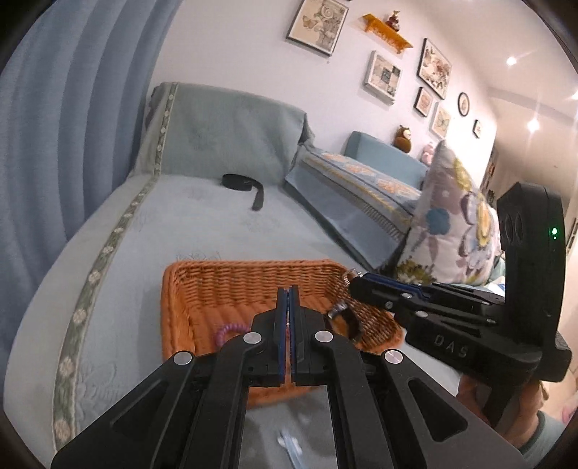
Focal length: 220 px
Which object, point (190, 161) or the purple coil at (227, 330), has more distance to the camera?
point (190, 161)
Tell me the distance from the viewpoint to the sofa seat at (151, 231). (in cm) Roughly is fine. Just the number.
42
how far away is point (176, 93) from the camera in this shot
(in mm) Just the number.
763
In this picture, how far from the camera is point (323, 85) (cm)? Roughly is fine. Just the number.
109
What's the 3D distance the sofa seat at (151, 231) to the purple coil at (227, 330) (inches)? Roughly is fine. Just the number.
13
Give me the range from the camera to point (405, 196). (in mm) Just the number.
595
